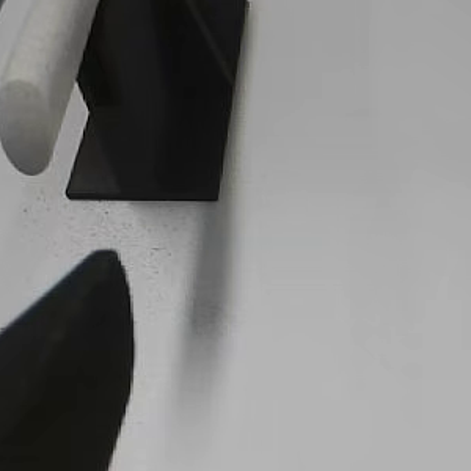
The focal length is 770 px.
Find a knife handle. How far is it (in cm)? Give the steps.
Pixel: (52, 33)
Opposite edges: (22, 24), (84, 44)
Size in pixels = √((84 − 22)² + (44 − 24)²) = 65 px
Actual size ≈ 2.3 cm
Depth = focal length × actual size / size in pixels = 770 × 2.3 / 65 = 27.2 cm
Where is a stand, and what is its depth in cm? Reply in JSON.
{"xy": [157, 65], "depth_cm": 38.3}
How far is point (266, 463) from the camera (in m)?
0.32
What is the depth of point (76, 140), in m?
0.42
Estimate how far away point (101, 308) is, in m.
0.10
